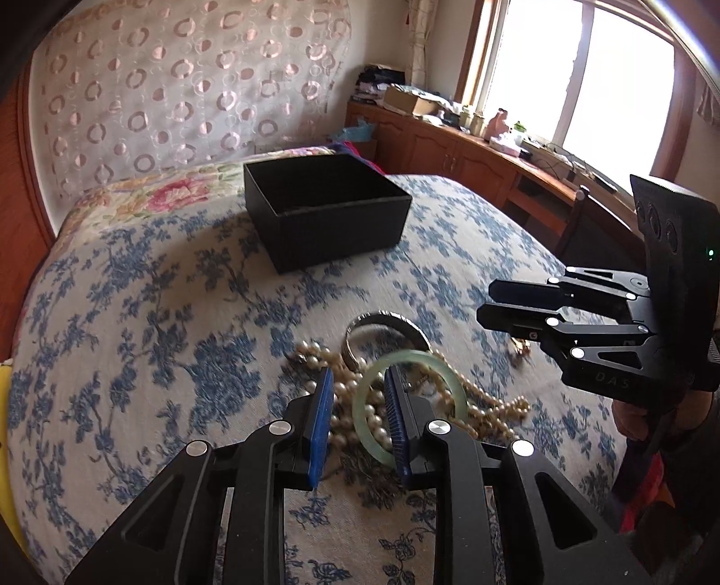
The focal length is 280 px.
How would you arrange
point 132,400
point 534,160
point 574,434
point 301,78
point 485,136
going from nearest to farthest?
point 132,400
point 574,434
point 534,160
point 485,136
point 301,78

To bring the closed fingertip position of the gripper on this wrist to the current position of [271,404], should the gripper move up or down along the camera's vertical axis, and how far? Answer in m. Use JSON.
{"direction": "down", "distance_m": 0.023}

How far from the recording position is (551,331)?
0.400 feet

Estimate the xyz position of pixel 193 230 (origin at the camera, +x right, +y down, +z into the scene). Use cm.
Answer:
(-17.6, -8.1, 24.8)

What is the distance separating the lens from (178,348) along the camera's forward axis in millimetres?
159

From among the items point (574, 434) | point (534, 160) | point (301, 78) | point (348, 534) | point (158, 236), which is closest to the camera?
point (348, 534)

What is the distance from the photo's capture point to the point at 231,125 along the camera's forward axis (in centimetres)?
149.0

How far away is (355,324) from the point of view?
18.8cm

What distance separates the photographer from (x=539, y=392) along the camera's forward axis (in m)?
0.18

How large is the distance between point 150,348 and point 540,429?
0.29 m

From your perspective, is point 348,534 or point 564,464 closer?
point 348,534

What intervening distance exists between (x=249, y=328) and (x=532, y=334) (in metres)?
0.18

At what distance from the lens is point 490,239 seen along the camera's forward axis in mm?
327

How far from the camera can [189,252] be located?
22.4 centimetres

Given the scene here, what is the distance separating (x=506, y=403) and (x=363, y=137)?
1936 mm

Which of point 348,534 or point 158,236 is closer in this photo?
point 348,534

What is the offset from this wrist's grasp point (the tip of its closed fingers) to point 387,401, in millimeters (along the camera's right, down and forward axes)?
(11, 1, -31)

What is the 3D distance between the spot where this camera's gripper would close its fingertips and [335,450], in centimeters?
4.6

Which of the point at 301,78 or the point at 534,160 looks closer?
the point at 534,160

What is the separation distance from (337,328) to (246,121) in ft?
6.71

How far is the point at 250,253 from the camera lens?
0.768 feet

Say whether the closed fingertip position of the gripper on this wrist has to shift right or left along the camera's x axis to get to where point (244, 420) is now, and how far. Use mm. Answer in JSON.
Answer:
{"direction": "left", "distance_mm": 65}

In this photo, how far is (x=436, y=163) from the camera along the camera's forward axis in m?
1.41

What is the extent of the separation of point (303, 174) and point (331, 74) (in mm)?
2031

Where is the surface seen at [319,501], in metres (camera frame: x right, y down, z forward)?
(-0.021, 0.100, 0.116)

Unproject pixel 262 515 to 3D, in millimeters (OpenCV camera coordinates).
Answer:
(-20, 43, 43)

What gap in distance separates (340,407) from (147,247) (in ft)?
0.82
